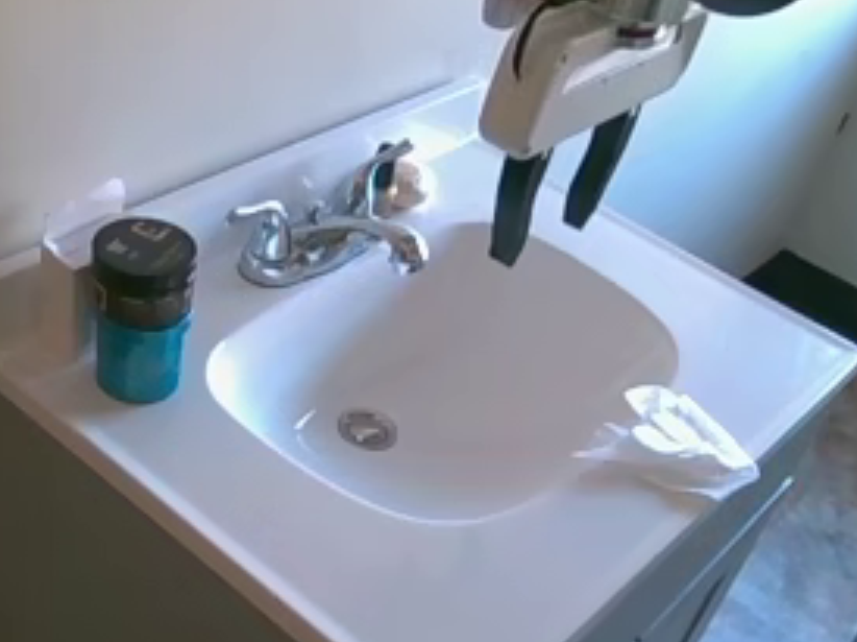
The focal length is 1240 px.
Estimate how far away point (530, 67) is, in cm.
70.2
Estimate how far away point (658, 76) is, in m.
0.808
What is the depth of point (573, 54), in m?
0.707
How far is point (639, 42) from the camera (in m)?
0.737
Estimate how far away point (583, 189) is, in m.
0.868
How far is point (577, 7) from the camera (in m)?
0.711
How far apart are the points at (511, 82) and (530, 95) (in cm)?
1.4
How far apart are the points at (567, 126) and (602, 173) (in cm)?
11.2
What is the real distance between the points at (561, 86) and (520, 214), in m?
0.100
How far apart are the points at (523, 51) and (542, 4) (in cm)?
2.6
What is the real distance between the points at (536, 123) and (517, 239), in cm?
10.6
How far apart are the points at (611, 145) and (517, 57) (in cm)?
17.0
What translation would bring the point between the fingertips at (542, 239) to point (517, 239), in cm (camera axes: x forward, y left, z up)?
-4.9, 2.7, -0.8
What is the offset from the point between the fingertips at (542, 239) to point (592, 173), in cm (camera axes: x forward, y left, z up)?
-0.3, -3.4, 4.5
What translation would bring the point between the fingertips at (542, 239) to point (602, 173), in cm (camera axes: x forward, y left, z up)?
-0.8, -3.9, 4.4
